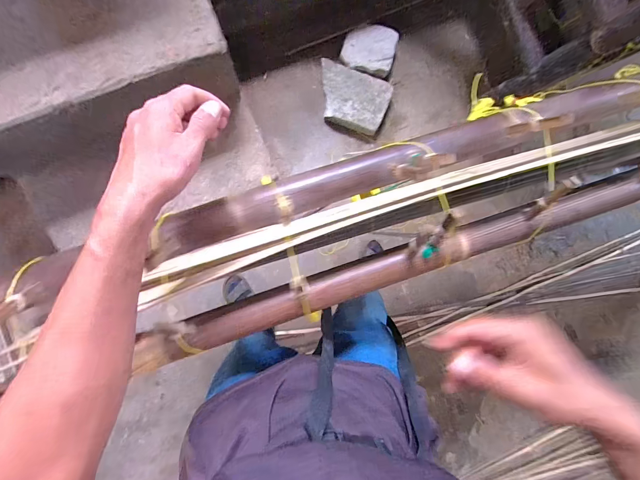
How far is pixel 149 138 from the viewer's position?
9.83 inches

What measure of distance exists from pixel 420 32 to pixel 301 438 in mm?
1412

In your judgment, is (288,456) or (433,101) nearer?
(288,456)

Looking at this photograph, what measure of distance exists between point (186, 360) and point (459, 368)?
3.870 ft

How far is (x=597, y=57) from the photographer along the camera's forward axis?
76.9cm

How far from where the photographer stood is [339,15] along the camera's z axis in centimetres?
109.5

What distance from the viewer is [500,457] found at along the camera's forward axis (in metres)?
1.326

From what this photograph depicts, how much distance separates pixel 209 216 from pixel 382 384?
0.322 metres

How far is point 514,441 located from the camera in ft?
4.257

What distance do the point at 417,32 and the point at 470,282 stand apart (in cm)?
103.8

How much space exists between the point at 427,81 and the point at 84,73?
3.829 feet

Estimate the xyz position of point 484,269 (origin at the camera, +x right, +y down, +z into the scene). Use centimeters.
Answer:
(71.6, 12.7, 135.5)

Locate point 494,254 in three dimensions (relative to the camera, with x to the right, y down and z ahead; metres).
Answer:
(0.755, 0.062, 1.350)

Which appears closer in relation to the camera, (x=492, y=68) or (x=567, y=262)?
(x=492, y=68)

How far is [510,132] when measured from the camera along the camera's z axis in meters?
0.452

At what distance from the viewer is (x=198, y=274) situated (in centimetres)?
43.1

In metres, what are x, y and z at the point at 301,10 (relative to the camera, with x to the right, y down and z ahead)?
(-0.065, -0.794, 1.081)

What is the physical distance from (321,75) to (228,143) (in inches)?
18.76

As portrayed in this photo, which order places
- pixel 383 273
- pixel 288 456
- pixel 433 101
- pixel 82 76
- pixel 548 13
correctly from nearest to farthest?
pixel 288 456 → pixel 383 273 → pixel 82 76 → pixel 548 13 → pixel 433 101

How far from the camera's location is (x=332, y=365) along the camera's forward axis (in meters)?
0.430

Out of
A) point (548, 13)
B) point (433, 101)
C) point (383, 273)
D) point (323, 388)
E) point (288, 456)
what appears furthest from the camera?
point (433, 101)

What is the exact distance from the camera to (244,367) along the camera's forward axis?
1.636 feet

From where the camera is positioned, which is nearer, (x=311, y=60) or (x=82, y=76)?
(x=82, y=76)
